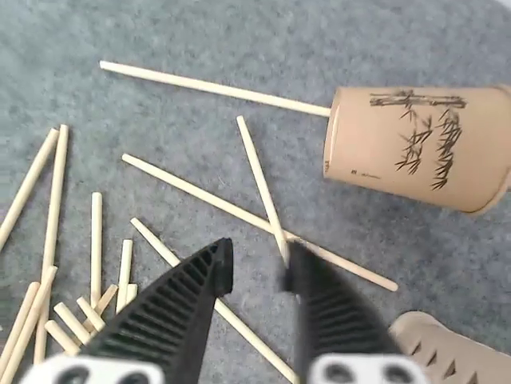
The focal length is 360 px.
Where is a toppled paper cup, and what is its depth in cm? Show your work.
Pixel: (415, 147)
Edge pixels: (417, 87), (417, 199)
Size in pixels = 199 - 87 = 112 px
Actual size ≈ 6.1 cm
Distance from the camera = focal length * actual size / size in pixels = 360 * 6.1 / 112 = 19.6 cm
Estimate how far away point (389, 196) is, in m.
0.243
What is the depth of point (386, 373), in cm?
7.5
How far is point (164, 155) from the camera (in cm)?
23.3
